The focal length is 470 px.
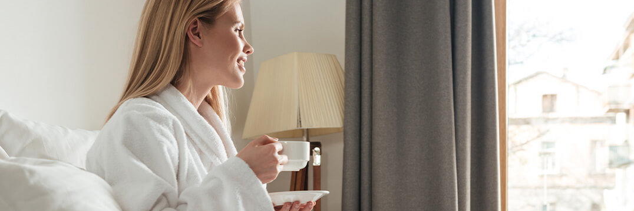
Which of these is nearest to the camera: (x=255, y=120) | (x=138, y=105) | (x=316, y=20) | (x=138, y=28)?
(x=138, y=105)

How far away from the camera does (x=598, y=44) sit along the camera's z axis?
2099mm

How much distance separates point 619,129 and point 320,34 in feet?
4.76

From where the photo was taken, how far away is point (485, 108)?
6.74ft

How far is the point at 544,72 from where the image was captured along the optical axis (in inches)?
86.0

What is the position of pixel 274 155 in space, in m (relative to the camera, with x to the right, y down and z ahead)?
(-0.07, 0.09, 0.82)

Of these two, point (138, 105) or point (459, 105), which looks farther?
point (459, 105)

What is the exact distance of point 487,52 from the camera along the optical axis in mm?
2067

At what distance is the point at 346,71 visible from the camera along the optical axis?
6.96ft

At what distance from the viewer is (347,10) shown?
7.09 ft

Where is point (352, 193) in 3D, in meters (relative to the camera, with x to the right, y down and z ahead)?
(0.16, 0.39, 2.08)

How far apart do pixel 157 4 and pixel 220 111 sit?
36cm

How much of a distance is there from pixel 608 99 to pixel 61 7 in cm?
216

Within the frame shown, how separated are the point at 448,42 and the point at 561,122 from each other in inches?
26.5

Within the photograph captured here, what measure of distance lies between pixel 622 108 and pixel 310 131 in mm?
1402

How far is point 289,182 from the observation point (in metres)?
2.40

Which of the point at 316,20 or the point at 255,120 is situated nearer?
the point at 255,120

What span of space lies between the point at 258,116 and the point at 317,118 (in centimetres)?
26

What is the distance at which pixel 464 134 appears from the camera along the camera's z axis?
200 cm

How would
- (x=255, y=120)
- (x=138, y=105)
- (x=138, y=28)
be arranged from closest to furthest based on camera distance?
(x=138, y=105) < (x=138, y=28) < (x=255, y=120)

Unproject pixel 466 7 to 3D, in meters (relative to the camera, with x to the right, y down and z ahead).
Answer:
(0.66, -0.43, 2.04)

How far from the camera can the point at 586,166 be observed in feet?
6.88

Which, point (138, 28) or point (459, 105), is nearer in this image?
point (138, 28)
